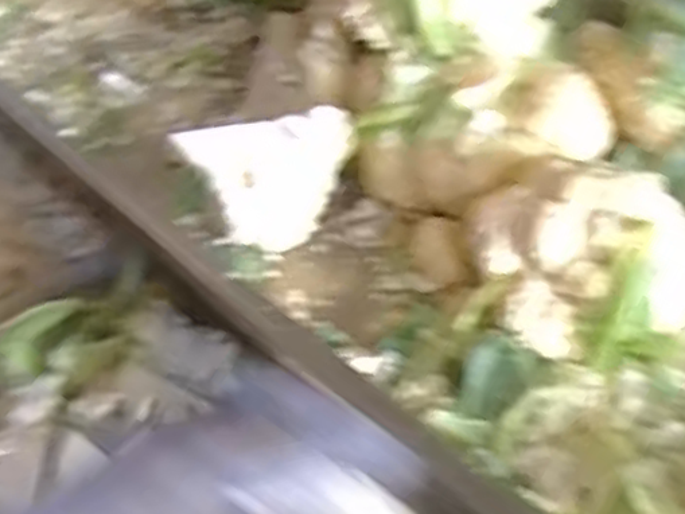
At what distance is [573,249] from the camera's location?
0.528m

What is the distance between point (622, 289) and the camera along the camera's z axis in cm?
51.1

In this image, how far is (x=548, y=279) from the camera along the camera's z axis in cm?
53.6

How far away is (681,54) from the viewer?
0.583 meters

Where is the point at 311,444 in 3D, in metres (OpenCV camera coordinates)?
(-0.010, 0.060, 0.294)

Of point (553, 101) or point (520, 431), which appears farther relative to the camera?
point (553, 101)

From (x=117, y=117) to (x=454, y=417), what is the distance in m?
0.452

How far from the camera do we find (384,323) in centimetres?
60.3

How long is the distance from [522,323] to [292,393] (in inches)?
10.82

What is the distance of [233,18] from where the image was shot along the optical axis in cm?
96.1

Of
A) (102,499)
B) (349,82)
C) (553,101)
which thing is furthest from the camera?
(349,82)

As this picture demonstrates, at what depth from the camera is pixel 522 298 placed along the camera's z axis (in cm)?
54.2

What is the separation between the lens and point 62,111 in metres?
0.801

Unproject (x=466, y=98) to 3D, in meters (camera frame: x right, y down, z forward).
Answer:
(0.085, -0.109, 0.628)

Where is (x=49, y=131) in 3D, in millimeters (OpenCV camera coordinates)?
(-229, -98, 721)

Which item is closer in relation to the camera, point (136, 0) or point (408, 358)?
point (408, 358)

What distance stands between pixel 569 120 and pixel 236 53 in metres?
0.378

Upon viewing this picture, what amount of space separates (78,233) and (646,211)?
581 mm

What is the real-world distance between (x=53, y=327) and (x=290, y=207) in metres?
0.219

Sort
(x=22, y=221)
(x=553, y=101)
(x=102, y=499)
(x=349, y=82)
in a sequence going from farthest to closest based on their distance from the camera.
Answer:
(x=22, y=221), (x=349, y=82), (x=553, y=101), (x=102, y=499)

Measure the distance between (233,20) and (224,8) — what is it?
0.152ft

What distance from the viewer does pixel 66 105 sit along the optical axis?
0.807 m
